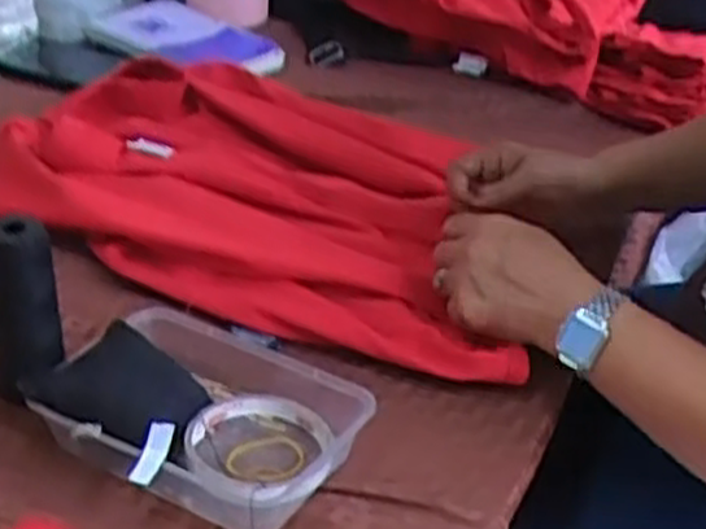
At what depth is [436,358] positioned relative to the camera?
64.1cm

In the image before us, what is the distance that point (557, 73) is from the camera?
1.07m

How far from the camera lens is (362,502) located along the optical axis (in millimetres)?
553

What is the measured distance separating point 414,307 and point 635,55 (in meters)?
0.53

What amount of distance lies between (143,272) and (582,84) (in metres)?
0.56

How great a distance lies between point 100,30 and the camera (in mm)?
1042

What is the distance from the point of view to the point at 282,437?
58.6 centimetres

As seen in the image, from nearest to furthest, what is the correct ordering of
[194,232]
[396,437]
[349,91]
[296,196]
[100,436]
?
[100,436] < [396,437] < [194,232] < [296,196] < [349,91]

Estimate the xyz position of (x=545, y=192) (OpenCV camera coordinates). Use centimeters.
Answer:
(15.4, -5.8, 78.2)

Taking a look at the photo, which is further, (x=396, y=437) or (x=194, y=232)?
(x=194, y=232)

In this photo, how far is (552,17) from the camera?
41.08 inches

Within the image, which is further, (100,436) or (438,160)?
(438,160)

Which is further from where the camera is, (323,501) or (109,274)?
(109,274)

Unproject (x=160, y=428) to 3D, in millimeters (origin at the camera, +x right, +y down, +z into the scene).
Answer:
(-101, 86, 516)

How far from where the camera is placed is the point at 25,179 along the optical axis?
30.37 inches

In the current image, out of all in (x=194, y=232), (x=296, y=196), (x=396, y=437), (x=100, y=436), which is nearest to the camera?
(x=100, y=436)

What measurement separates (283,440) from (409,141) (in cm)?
38.9

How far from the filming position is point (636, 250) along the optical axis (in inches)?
43.37

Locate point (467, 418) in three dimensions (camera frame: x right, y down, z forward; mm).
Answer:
(75, 100, 636)

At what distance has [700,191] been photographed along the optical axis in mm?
820

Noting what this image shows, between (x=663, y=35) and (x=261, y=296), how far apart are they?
0.62 m

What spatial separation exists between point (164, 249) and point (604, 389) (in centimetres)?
33.4

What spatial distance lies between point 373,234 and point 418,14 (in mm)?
427
